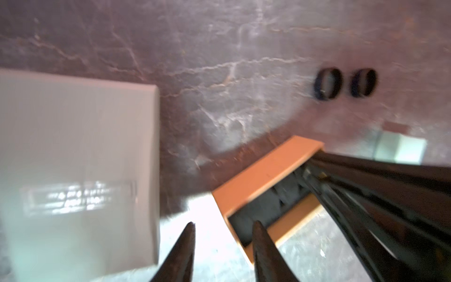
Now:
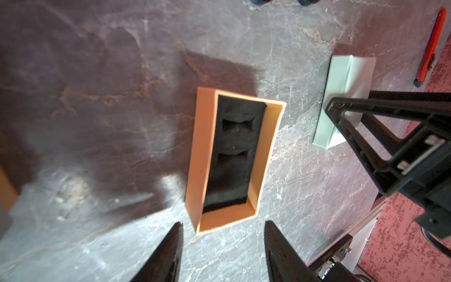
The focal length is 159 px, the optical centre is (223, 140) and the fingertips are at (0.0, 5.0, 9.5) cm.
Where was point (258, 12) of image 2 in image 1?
[321, 104]
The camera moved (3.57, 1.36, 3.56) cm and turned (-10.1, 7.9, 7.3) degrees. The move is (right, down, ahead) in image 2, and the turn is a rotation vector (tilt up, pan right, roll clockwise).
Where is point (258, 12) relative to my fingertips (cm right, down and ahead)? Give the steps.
Match in image 1: (321, 104)
Lens distortion: small
Without the rotation = (321, 104) rotated by (10.1, -7.9, -7.3) degrees = (291, 66)
Parallax in y = 66 - 12 = 54 px
Pixels from centre = 66 - 140 = -74 px
Depth = (focal length * move down - pixels from centre * move ahead) / parallax = (159 * 1.36 - (-74) * 3.56) / 54 = (216.24 - (-263.44)) / 54 = 479.68 / 54 = 8.9 cm
Right of the camera ~ 1.9 cm
Down from the camera ~ -6.7 cm
Offset = (right, down, depth) - fingertips = (1.9, -6.7, 8.9) - (0.0, 5.0, 9.5) = (1.9, -11.7, -0.6) cm
If I closed now, would that point be between the fingertips? no
